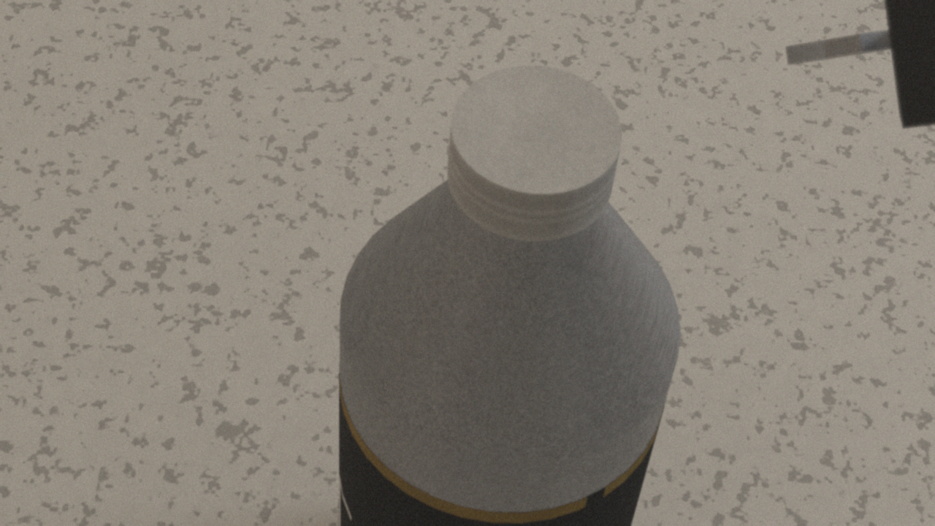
Operator: What is the distance between the camera and the bottle @ 507,327? (in centimeters) A rough figure will do.
Robot: 31
Operator: is pixel 545,410 nearer to camera compared to pixel 662,439
Robot: yes
Operator: What depth does the camera see pixel 683,359 at? (in centimeters) A rough figure will do.
Robot: 50
Operator: Is pixel 822,222 located more distant from the camera compared to pixel 347,329?
Robot: yes
